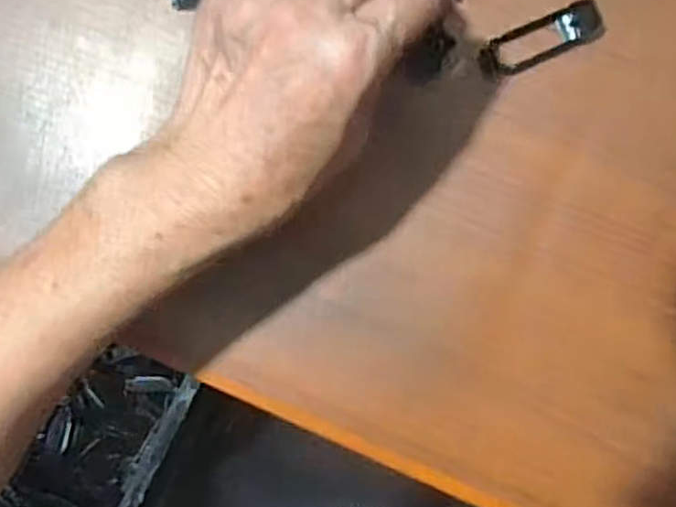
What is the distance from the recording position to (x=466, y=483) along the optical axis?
1.136ft

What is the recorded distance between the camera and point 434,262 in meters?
0.336

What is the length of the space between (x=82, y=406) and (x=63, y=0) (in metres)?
0.558

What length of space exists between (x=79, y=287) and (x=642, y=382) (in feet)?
0.902

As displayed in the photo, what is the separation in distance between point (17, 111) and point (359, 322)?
0.684 feet

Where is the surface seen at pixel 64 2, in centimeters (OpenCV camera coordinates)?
(-14.3, -13.2, 34.3)

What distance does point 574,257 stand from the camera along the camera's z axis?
0.342 metres

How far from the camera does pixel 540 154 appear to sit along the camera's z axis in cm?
33.4

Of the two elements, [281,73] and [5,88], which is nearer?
[281,73]

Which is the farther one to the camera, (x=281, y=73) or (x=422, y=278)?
(x=422, y=278)

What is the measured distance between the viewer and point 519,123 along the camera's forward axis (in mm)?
331

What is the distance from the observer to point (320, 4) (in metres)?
0.223

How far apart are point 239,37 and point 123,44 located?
0.459ft

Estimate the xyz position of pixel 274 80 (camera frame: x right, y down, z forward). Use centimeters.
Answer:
(-2.1, -5.9, 22.5)

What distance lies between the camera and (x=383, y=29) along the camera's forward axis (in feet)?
0.731

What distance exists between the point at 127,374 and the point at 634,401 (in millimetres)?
587

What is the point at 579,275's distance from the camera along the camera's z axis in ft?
1.124

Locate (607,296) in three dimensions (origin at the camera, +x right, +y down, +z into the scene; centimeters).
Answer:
(13.6, 2.1, 34.4)

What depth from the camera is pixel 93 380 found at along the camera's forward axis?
2.543ft

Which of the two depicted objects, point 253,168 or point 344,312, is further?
point 344,312

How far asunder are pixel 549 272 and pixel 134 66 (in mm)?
235
